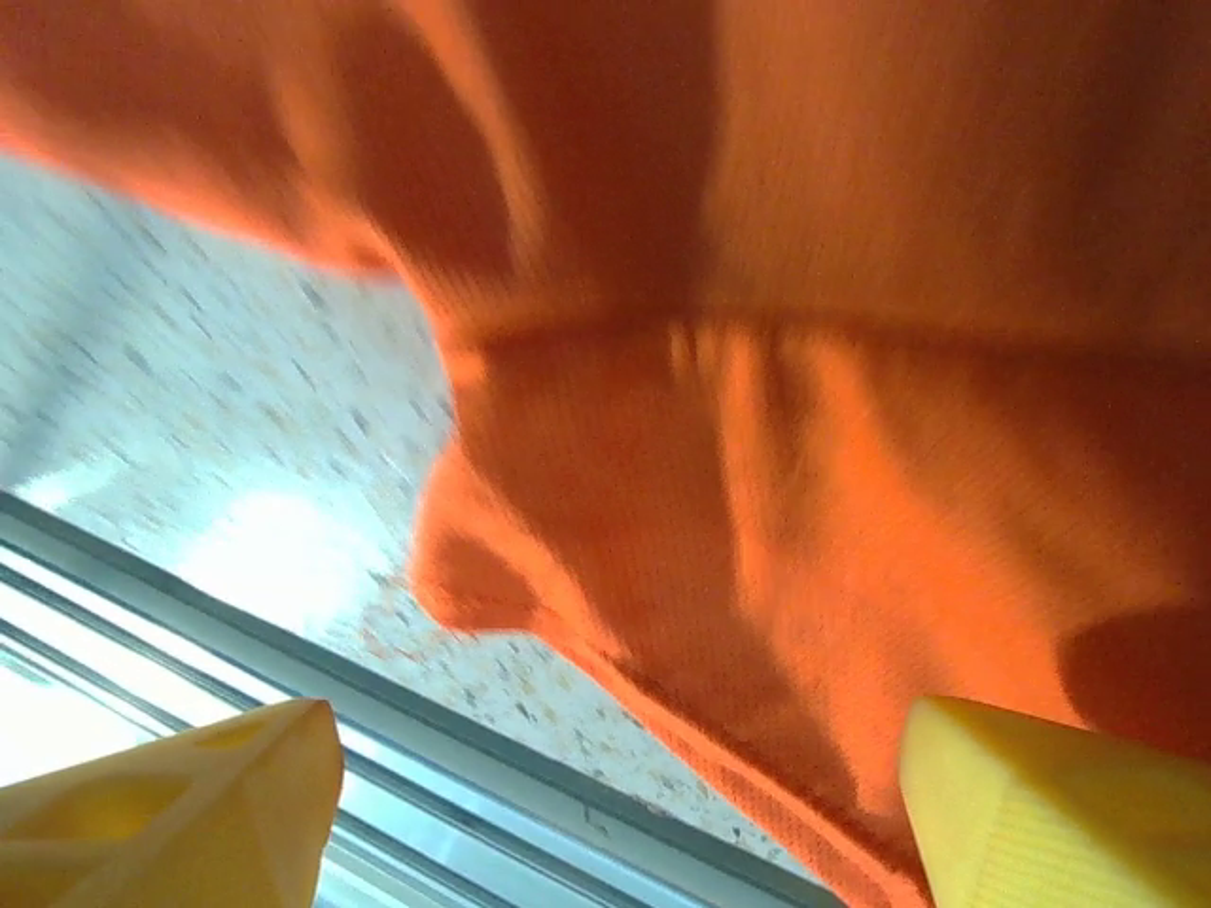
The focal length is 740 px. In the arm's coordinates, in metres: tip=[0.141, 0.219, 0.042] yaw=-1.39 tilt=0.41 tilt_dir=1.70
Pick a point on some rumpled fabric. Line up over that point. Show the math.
Rumpled fabric: at (757, 473)
Going straight down, the gripper lands at: (700, 591)
Offset right in the image ≈ 0.008 m
Offset up in the image ≈ 0.024 m
Image right, in the arm's axes = (cos(yaw), sin(yaw)) = (cos(-1.39), sin(-1.39)) = (0.180, -0.984)
Image up, in the arm's axes = (-sin(yaw), cos(yaw)) = (0.984, 0.180)
Move = offset right × image right + offset up × image up = 0.008 × (0.180, -0.984) + 0.024 × (0.984, 0.180) = (0.025, -0.004) m
New position = tip + move = (0.141, 0.219) + (0.025, -0.004) = (0.166, 0.215) m
Length of the move = √(0.025² + (-0.004)²) = 0.025 m
Lined up before moving (within 0.02 m)? 0.025 ≥ 0.02, so no
